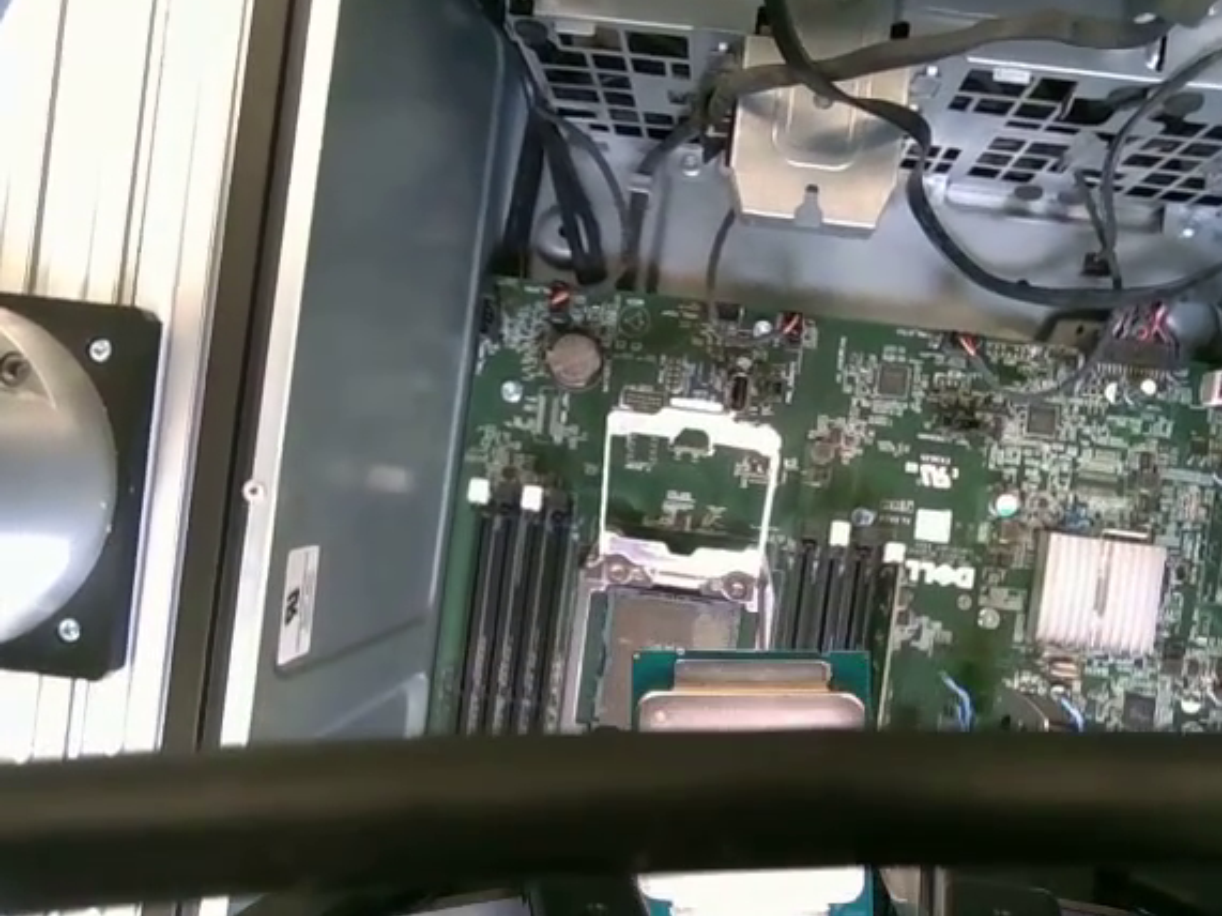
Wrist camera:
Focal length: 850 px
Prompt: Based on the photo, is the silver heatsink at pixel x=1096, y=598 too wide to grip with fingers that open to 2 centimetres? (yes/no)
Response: yes

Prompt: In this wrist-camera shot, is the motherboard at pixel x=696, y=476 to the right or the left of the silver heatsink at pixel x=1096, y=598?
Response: left

